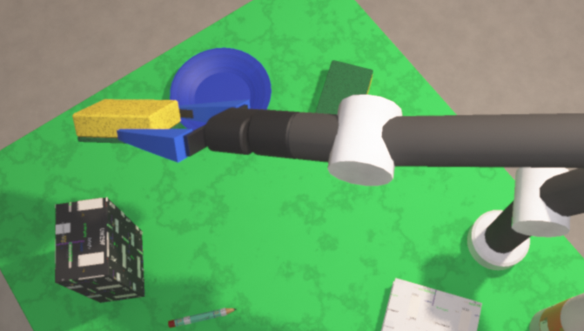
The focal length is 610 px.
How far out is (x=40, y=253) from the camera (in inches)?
35.33

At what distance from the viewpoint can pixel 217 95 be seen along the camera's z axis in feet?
3.199

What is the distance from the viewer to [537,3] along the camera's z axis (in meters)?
2.032

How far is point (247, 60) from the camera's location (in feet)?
3.213

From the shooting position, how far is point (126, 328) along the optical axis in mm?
853

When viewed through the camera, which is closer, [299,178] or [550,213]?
[550,213]

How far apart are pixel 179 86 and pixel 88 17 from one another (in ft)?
4.178

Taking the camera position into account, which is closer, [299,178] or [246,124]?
[246,124]

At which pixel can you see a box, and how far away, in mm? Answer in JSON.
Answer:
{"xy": [98, 251], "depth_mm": 730}

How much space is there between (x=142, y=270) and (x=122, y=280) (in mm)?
103

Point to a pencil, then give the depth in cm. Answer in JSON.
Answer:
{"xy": [199, 317], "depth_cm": 84.5}

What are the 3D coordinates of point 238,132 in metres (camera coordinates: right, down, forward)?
(-0.052, -0.032, 0.606)

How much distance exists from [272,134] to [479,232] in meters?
0.395

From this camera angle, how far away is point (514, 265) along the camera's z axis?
862 millimetres

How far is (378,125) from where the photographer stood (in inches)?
21.81

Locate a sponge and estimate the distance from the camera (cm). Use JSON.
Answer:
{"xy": [124, 117], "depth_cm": 67.1}

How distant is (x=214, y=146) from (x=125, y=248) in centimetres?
26.0

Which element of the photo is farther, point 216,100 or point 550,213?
point 216,100

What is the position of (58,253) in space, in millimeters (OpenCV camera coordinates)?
(-276, 105, 731)

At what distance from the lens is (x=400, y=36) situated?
2.007 meters
